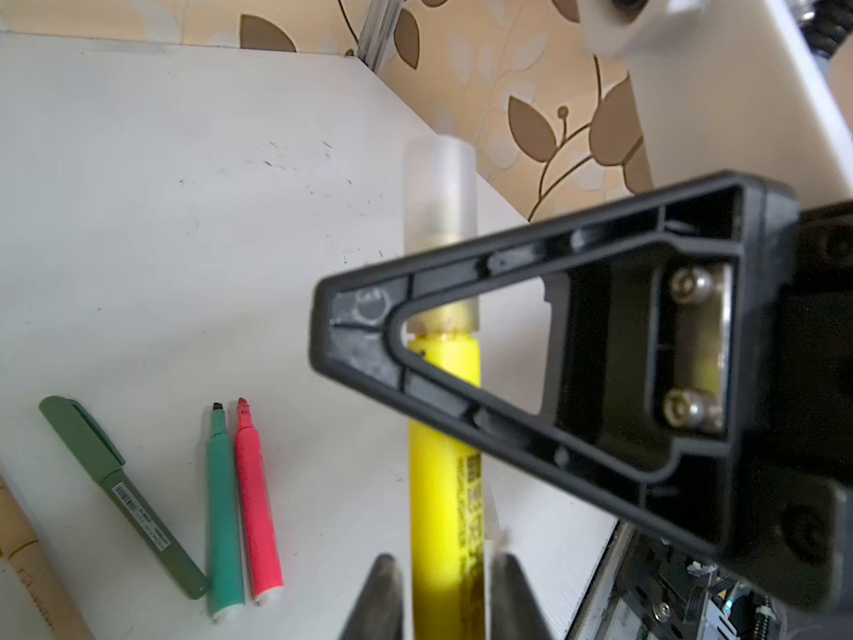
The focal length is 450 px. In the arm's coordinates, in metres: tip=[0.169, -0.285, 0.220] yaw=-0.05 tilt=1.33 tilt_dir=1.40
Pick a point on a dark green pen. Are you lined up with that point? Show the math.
Dark green pen: at (122, 494)
Going straight down, the gripper lands at: (448, 578)
Error right in the image ≈ -0.099 m
Error up in the image ≈ 0.086 m
Image right, in the arm's axes = (cos(yaw), sin(yaw)) = (cos(-0.05), sin(-0.05)) = (0.999, -0.050)
Image up, in the arm's axes = (-sin(yaw), cos(yaw)) = (0.050, 0.999)
Move = error right · image right + error up · image up = -0.099 · (0.999, -0.050) + 0.086 · (0.050, 0.999) = (-0.095, 0.091) m
Goal = tip + move = (0.169, -0.285) + (-0.095, 0.091) = (0.074, -0.194) m
Distance to move = √((-0.095)² + 0.091²) = 0.132 m
Lined up (within 0.02 m)? 0.132 ≥ 0.02, so no
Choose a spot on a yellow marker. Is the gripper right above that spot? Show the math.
Yellow marker: at (443, 494)
Going straight down, the gripper lands at: (448, 578)
Error right in the image ≈ -0.009 m
Error up in the image ≈ 0.008 m
Image right, in the arm's axes = (cos(yaw), sin(yaw)) = (cos(-0.05), sin(-0.05)) = (0.999, -0.050)
Image up, in the arm's axes = (-sin(yaw), cos(yaw)) = (0.050, 0.999)
Move = error right · image right + error up · image up = -0.009 · (0.999, -0.050) + 0.008 · (0.050, 0.999) = (-0.009, 0.008) m
Goal = tip + move = (0.169, -0.285) + (-0.009, 0.008) = (0.160, -0.277) m
Distance to move = √((-0.009)² + 0.008²) = 0.012 m
Lined up (within 0.02 m)? 0.012 < 0.02, so yes
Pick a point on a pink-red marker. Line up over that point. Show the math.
Pink-red marker: at (256, 515)
Going straight down, the gripper lands at: (448, 578)
Error right in the image ≈ -0.032 m
Error up in the image ≈ 0.090 m
Image right, in the arm's axes = (cos(yaw), sin(yaw)) = (cos(-0.05), sin(-0.05)) = (0.999, -0.050)
Image up, in the arm's axes = (-sin(yaw), cos(yaw)) = (0.050, 0.999)
Move = error right · image right + error up · image up = -0.032 · (0.999, -0.050) + 0.090 · (0.050, 0.999) = (-0.027, 0.092) m
Goal = tip + move = (0.169, -0.285) + (-0.027, 0.092) = (0.142, -0.193) m
Distance to move = √((-0.027)² + 0.092²) = 0.096 m
Lined up before moving (within 0.02 m)? 0.096 ≥ 0.02, so no
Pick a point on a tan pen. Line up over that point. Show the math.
Tan pen: at (31, 571)
Going straight down, the gripper lands at: (448, 578)
Error right in the image ≈ -0.120 m
Error up in the image ≈ 0.047 m
Image right, in the arm's axes = (cos(yaw), sin(yaw)) = (cos(-0.05), sin(-0.05)) = (0.999, -0.050)
Image up, in the arm's axes = (-sin(yaw), cos(yaw)) = (0.050, 0.999)
Move = error right · image right + error up · image up = -0.120 · (0.999, -0.050) + 0.047 · (0.050, 0.999) = (-0.118, 0.053) m
Goal = tip + move = (0.169, -0.285) + (-0.118, 0.053) = (0.051, -0.232) m
Distance to move = √((-0.118)² + 0.053²) = 0.129 m
Lined up before moving (within 0.02 m)? 0.129 ≥ 0.02, so no
